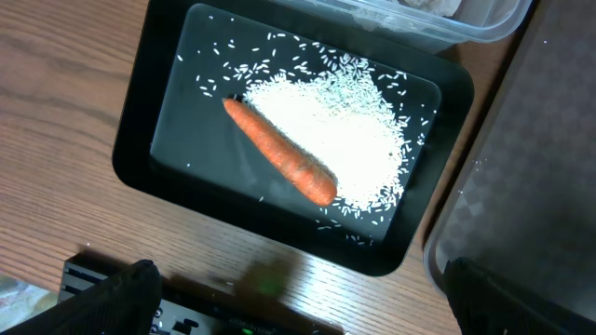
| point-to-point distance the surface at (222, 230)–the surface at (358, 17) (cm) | 23 |
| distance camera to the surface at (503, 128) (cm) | 27 |
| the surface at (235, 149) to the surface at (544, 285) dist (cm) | 32 |
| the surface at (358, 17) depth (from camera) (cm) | 22 |
